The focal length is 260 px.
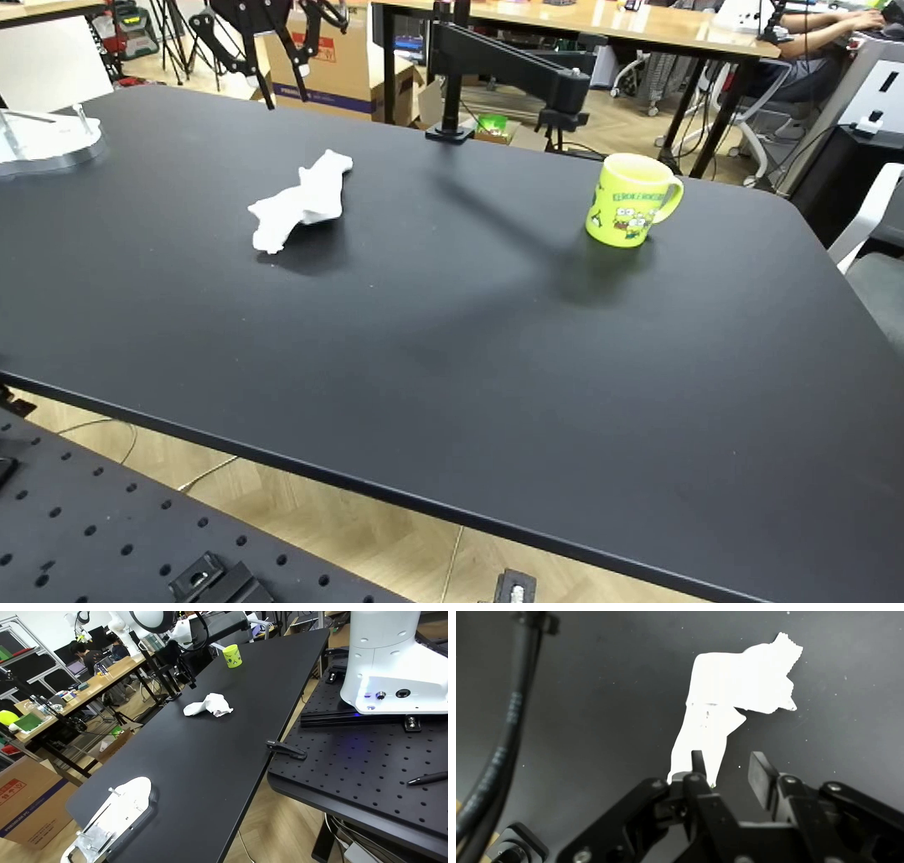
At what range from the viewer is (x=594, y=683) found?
32.7cm

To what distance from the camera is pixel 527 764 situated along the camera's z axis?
0.374m

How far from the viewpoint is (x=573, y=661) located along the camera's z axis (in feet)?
1.068

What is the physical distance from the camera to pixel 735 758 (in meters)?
0.318

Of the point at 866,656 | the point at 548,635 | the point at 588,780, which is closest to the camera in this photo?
the point at 866,656

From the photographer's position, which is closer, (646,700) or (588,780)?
(646,700)

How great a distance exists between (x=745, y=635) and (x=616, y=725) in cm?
19.1

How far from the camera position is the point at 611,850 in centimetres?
8.2

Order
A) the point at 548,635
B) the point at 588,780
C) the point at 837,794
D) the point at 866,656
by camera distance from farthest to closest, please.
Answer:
the point at 588,780 → the point at 548,635 → the point at 866,656 → the point at 837,794

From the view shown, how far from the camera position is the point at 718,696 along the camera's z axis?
0.982 feet

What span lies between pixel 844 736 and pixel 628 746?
0.259 meters

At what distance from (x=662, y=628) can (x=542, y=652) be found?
160 mm

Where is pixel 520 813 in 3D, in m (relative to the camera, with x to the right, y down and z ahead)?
(-0.250, 0.118, 0.398)

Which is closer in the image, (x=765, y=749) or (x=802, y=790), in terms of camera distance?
(x=802, y=790)

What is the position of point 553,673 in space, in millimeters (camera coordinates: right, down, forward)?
(-165, -85, 334)

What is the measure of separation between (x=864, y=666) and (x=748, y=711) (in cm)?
12.5

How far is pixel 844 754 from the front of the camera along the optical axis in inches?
11.58

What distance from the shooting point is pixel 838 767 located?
29.9 cm

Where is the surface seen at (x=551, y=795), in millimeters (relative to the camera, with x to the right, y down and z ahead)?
(-192, 84, 380)

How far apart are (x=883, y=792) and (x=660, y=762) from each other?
0.869ft

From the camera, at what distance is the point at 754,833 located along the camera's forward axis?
0.091 m

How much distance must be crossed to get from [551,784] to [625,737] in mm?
140
